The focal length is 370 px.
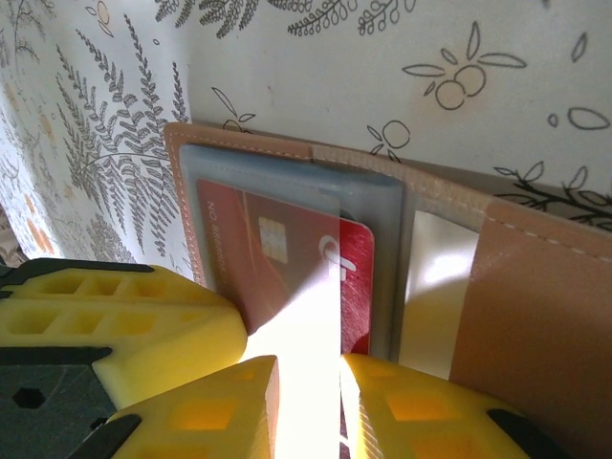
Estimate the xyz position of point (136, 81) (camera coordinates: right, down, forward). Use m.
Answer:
(-0.062, -0.053, 0.133)

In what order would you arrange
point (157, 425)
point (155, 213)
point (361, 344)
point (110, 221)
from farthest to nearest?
point (110, 221) → point (155, 213) → point (361, 344) → point (157, 425)

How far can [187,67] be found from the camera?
110mm

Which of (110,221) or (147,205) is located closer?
(147,205)

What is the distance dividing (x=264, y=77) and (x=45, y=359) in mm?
81

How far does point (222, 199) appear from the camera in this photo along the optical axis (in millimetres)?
99

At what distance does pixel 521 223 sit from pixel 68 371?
9.4 centimetres

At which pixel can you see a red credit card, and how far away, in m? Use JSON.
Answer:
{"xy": [277, 253], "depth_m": 0.092}

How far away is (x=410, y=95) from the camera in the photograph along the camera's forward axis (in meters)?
0.07

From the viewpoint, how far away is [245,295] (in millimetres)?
109

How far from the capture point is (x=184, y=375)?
9.7 cm

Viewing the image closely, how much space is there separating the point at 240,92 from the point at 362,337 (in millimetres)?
69

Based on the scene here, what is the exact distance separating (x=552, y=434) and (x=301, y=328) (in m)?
0.06

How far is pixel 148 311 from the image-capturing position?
0.333ft

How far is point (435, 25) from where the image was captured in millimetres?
61

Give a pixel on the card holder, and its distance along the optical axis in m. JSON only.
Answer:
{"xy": [535, 316], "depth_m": 0.058}

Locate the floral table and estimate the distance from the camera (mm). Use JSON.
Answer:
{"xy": [382, 57], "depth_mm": 70}

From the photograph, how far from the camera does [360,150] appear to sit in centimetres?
8.1

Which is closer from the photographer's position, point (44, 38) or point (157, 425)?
point (157, 425)

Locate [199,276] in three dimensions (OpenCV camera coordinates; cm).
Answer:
(-4.1, 1.8, 14.1)
